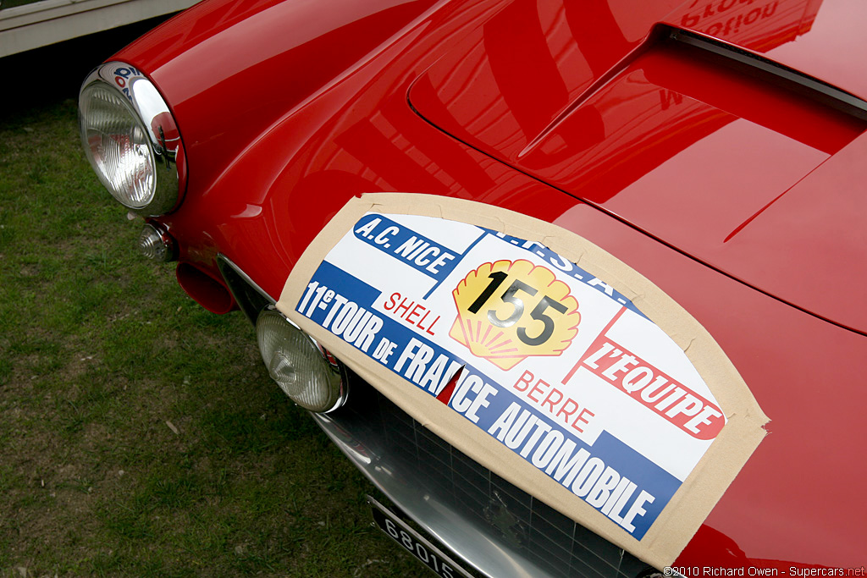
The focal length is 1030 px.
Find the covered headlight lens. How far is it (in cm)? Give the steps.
Location: (132, 140)
Opposite edges: (102, 65), (161, 214)
Apparent size = √((161 - 102)² + (214 - 65)²) = 160 px
Actual size ≈ 19.2 cm
Distance = focal length · actual size / apparent size = 1030 · 19.2 / 160 = 123.6 cm
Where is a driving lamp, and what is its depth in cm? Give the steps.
Location: (299, 364)
Opposite edges: (259, 314), (336, 408)
Apparent size = √((336 - 259)² + (408 - 314)²) = 122 px
Actual size ≈ 14.0 cm
Distance = focal length · actual size / apparent size = 1030 · 14.0 / 122 = 118.2 cm
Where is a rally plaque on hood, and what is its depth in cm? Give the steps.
Location: (534, 360)
Opposite edges: (319, 235), (731, 477)
Apparent size = √((731 - 319)² + (477 - 235)²) = 478 px
Actual size ≈ 45.5 cm
Distance = focal length · actual size / apparent size = 1030 · 45.5 / 478 = 98.0 cm
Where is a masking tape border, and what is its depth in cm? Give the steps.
Location: (505, 460)
Opposite edges: (322, 231), (734, 474)
Apparent size = √((734 - 322)² + (474 - 231)²) = 478 px
Actual size ≈ 45.2 cm
Distance = focal length · actual size / apparent size = 1030 · 45.2 / 478 = 97.4 cm
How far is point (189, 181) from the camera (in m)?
1.25
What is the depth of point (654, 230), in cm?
104.7
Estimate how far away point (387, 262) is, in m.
1.06
